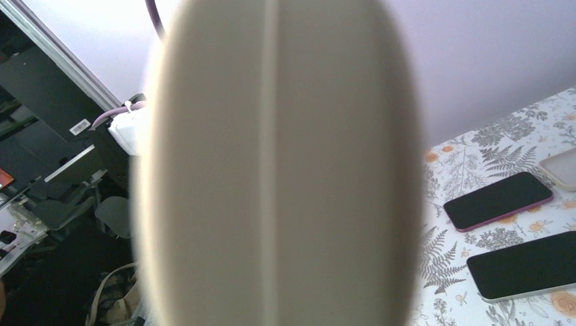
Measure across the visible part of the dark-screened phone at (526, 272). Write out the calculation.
Actual size ~ 7.2 cm
Opposite edges: (520, 244), (532, 295)
Apparent size = sqrt((532 - 520)**2 + (295 - 244)**2) = 52 px
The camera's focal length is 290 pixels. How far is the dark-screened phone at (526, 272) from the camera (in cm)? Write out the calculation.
Depth = focal length * actual size / apparent size = 290 * 7.2 / 52 = 40.2 cm
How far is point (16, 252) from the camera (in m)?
2.692
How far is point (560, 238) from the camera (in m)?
0.397
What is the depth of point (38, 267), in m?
1.177
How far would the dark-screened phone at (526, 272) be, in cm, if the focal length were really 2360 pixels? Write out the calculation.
Depth = focal length * actual size / apparent size = 2360 * 7.2 / 52 = 326.8 cm
